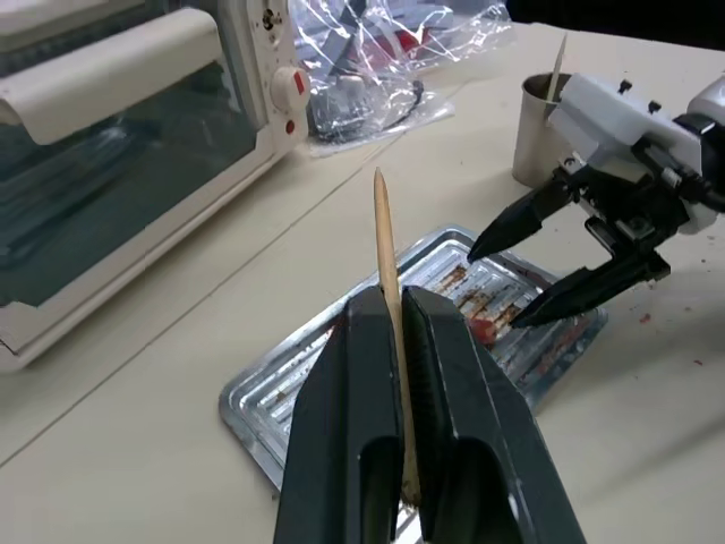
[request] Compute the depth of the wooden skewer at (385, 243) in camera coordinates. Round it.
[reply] 5 inches
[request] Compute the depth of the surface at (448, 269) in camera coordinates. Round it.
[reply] 13 inches
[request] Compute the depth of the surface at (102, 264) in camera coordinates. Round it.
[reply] 12 inches
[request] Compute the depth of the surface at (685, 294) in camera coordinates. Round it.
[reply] 11 inches
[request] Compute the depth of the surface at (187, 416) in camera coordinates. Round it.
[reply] 10 inches
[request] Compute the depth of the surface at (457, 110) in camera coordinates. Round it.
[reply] 20 inches
